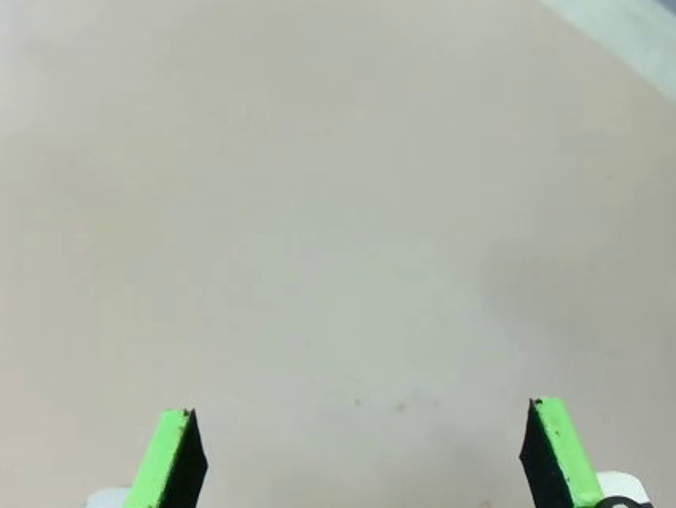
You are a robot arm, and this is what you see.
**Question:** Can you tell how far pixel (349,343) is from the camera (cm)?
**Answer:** 35.1

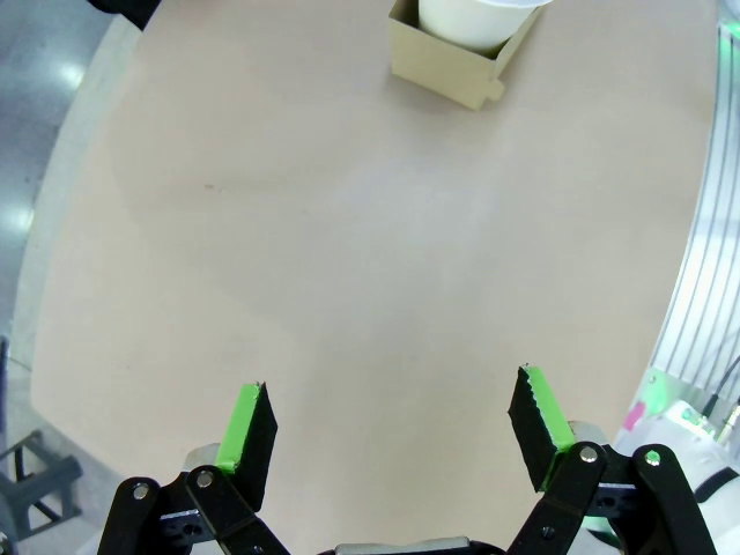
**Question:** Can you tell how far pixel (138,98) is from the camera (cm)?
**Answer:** 35.8

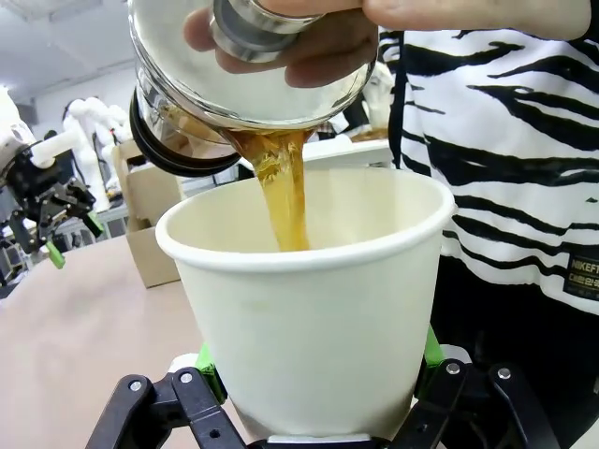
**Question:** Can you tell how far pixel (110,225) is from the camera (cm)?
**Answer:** 220.8

